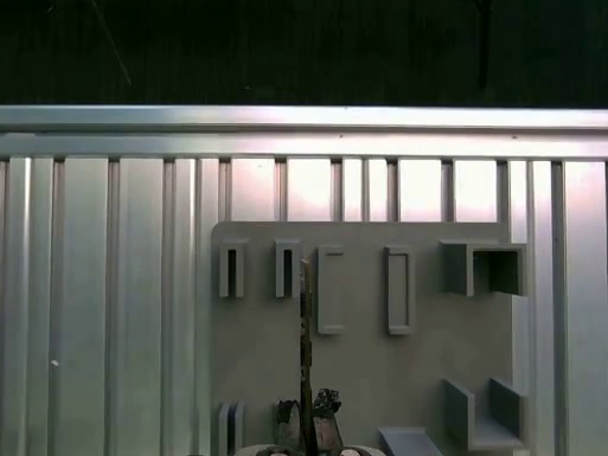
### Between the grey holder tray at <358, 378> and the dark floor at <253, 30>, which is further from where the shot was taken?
the dark floor

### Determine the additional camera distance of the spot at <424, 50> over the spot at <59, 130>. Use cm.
83.0 centimeters

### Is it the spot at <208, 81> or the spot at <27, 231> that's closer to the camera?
the spot at <27, 231>

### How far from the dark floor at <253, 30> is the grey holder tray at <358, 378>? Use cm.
100.7 centimeters

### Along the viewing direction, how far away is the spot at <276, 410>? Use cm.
32.1 centimeters

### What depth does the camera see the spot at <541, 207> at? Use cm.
34.6 centimeters

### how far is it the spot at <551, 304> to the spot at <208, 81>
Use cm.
96.6 centimeters

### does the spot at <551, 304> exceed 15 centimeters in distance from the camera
yes

